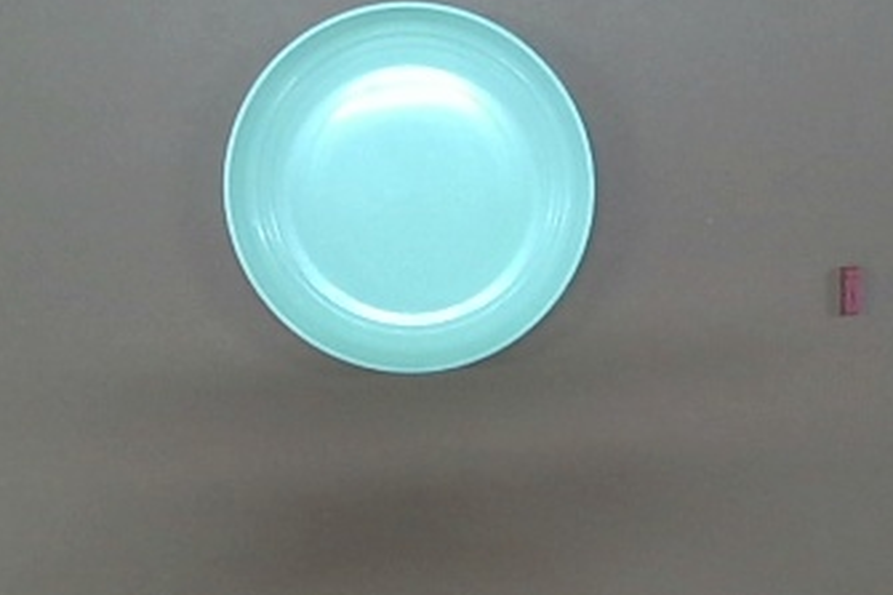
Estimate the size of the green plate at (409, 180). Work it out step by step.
Physical size ~ 19.6 cm
Edges: (409, 4), (409, 372)
Size in pixels = 372 - 4 = 368 px
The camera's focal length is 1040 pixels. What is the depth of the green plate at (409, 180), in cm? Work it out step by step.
Depth = focal length * physical size / size in pixels = 1040 * 19.6 / 368 = 55.4 cm
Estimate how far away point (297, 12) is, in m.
0.56
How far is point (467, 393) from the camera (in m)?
0.59
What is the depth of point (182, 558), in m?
0.61
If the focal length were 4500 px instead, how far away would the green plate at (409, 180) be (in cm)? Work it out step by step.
Depth = focal length * physical size / size in pixels = 4500 * 19.6 / 368 = 239.7 cm
